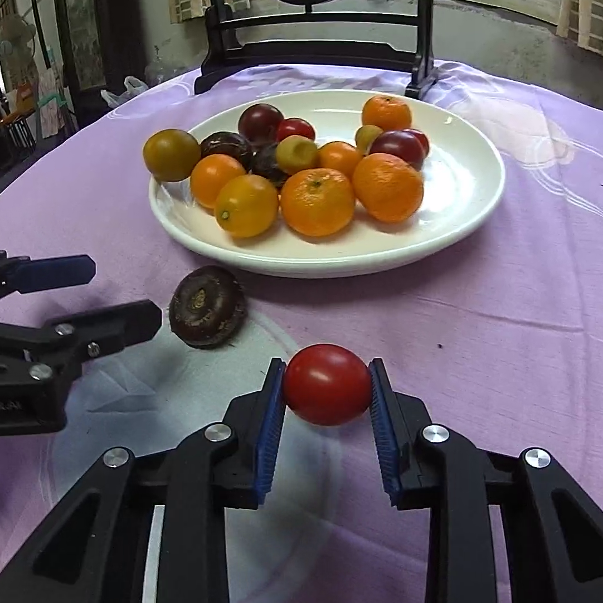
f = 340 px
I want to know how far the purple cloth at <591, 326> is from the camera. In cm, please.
15.5 cm
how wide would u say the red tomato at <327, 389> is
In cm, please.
2.9 cm
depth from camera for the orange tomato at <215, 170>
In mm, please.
203 mm
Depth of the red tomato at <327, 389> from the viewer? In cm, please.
10.3 cm
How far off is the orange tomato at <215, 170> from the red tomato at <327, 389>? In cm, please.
16.1 cm
